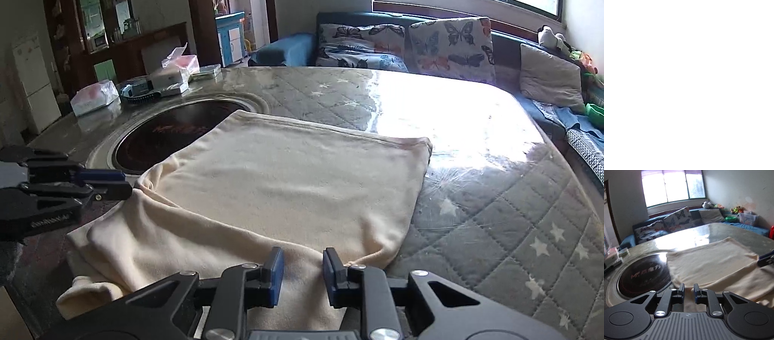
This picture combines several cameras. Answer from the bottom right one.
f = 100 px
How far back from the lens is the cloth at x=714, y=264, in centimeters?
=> 26.5 centimeters
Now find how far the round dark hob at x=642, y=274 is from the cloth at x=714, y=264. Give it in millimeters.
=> 224 millimeters
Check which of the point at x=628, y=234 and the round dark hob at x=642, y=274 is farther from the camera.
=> the point at x=628, y=234
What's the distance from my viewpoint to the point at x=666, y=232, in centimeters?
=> 179.3 centimeters
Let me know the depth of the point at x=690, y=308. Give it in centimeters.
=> 14.5 centimeters
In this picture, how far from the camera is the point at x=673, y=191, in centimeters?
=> 245.0 centimeters
